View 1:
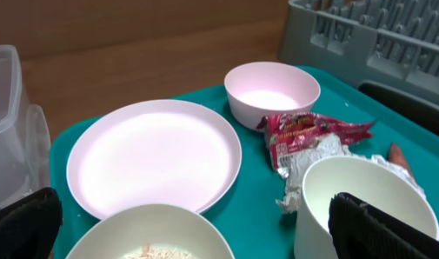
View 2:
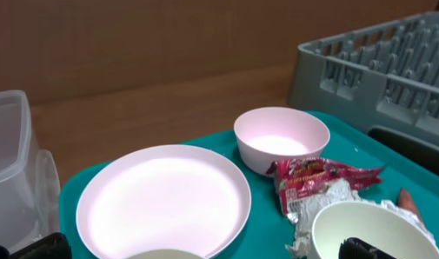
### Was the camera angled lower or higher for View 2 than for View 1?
higher

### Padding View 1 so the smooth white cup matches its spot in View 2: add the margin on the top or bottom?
top

